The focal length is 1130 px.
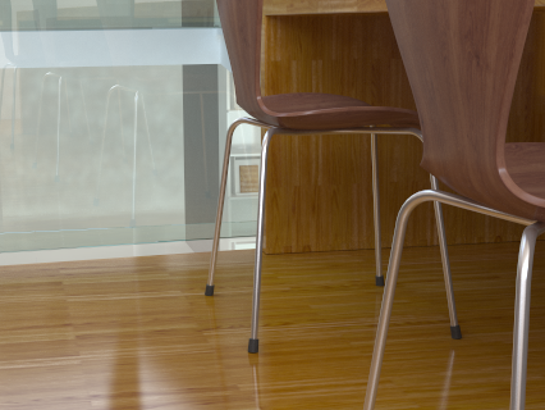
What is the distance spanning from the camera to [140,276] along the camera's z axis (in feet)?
8.08

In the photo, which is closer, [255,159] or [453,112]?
[453,112]

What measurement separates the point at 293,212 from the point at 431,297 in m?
0.52

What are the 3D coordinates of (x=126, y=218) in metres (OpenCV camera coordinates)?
(-0.34, 0.03, 2.62)

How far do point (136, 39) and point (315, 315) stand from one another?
2.71ft

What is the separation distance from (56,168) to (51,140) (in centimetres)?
7

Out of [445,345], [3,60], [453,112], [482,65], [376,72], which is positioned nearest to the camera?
[482,65]

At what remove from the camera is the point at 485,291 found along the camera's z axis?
232cm

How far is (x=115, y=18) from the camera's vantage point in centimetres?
255

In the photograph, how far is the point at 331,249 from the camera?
272cm

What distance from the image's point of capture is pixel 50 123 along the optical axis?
99.9 inches

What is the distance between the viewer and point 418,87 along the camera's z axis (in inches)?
46.1

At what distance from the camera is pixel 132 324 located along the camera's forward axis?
2071 millimetres

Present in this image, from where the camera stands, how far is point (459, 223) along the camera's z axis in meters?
2.79

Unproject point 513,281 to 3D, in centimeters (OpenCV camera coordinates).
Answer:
(50, 16, 241)

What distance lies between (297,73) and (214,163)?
0.94 ft

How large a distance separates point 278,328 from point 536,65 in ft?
3.63

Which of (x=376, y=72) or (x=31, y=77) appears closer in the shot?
(x=31, y=77)

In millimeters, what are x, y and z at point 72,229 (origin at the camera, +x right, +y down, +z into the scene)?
(-461, 57, 2590)

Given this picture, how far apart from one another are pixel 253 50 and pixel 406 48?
753 mm

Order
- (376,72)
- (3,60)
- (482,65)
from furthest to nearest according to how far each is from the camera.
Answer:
(376,72), (3,60), (482,65)

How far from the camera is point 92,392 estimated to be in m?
1.69
